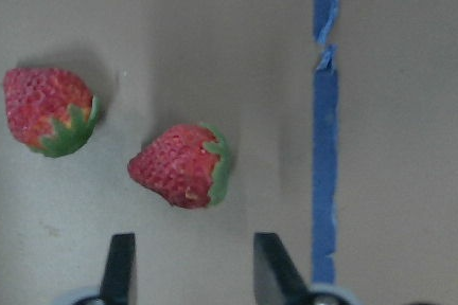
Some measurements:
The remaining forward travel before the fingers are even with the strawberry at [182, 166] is 1.2cm.
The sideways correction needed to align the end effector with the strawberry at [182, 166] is 0.4cm left.
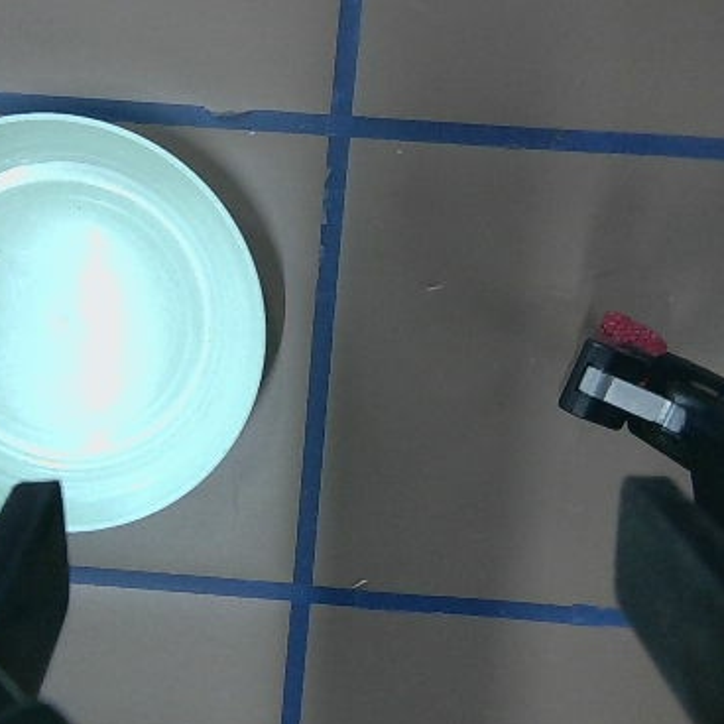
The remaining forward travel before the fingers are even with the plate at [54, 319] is 27.7cm.
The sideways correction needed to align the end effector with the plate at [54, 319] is 12.3cm left.
